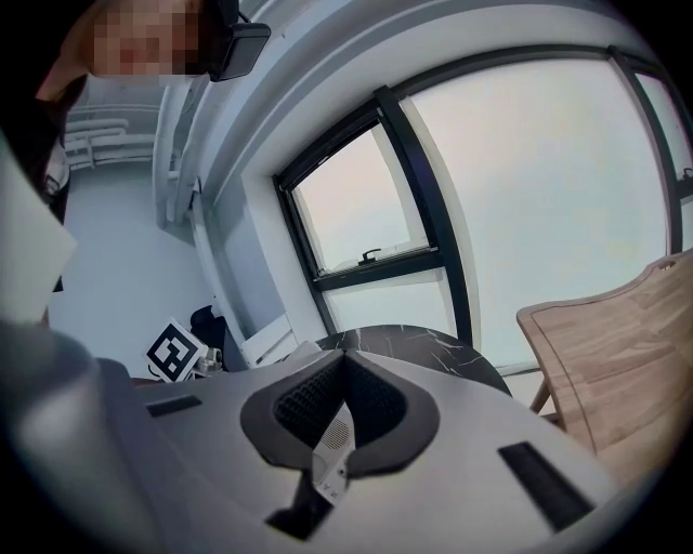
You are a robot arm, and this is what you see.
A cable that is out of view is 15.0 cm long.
How far does the camera sit from point <463, 167>?
Approx. 23.1 in
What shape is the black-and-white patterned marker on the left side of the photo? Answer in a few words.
Square
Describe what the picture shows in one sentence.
A fisheye view over a grey gripper with dark textured fingers shows a room with large black-framed windows, a wooden chair, a dark marbled surface and a person whose face is pixelated.
How far away from the viewer does the table seen at <433, 347> sit?
Approx. 16.0 in
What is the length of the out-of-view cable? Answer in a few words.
15.0 cm
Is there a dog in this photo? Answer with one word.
No
